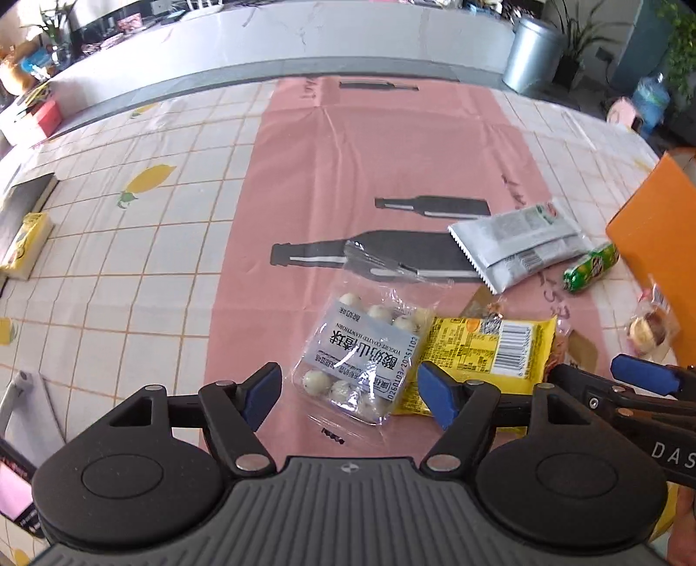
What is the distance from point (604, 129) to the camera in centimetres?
37.4

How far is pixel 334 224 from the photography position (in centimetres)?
24.0

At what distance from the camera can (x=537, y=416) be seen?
0.072 metres

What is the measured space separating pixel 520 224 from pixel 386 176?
0.120 metres

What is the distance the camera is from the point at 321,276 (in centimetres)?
21.9

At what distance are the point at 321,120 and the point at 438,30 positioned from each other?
1410 millimetres

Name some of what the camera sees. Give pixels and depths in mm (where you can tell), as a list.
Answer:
- yellow packet (26, 244)
- checked lemon-print cloth (131, 244): 229 mm

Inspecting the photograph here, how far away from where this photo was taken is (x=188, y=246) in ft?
0.751

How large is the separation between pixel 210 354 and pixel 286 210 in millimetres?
123

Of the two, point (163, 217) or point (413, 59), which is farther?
point (413, 59)

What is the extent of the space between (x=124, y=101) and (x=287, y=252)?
5.552 feet

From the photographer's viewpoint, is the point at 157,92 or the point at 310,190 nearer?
the point at 310,190

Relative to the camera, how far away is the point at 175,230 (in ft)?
0.775

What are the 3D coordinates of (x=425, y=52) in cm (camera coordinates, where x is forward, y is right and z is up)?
(123.7, 36.8, 115.9)

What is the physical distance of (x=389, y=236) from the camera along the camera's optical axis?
23.7 cm

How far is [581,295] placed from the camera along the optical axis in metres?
0.219

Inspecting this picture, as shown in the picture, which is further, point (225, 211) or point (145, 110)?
point (145, 110)

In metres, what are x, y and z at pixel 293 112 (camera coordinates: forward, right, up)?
(0.311, -0.060, 0.192)
